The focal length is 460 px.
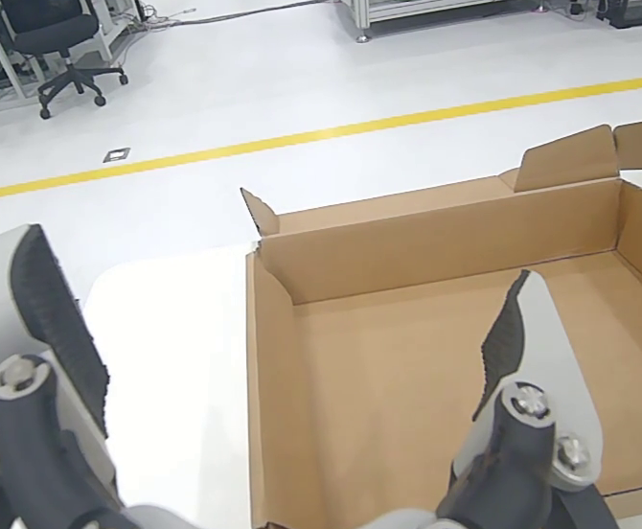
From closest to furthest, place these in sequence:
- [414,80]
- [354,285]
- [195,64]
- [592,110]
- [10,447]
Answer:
[10,447], [354,285], [592,110], [414,80], [195,64]

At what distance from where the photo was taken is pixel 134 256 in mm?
1662

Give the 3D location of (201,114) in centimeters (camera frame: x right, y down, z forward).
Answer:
(-66.3, -83.8, 248.6)

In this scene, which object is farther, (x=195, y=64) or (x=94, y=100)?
(x=195, y=64)

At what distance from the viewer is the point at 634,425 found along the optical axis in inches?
11.88

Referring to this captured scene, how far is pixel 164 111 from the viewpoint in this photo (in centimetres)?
259.8

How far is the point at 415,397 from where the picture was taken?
334 mm

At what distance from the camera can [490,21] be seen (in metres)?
2.90

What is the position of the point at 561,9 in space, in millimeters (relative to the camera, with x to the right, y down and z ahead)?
(1531, -1619, 2928)

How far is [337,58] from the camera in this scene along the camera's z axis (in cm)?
279.3

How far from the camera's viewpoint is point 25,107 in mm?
2920

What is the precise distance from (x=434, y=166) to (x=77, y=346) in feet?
6.15

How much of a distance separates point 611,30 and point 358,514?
319.2 cm

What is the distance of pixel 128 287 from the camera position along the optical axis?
0.46 metres

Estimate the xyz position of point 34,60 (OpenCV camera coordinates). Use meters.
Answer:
(-2.079, -1.486, 3.066)

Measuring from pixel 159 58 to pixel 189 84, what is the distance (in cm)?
73.6

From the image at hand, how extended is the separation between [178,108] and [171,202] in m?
0.97

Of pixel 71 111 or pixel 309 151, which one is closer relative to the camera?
pixel 309 151

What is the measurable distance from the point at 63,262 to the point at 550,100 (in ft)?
7.23

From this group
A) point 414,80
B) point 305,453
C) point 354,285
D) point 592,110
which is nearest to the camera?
point 305,453

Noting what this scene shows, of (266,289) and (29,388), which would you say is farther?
(266,289)

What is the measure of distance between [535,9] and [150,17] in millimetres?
3318

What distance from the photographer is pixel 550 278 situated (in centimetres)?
40.2
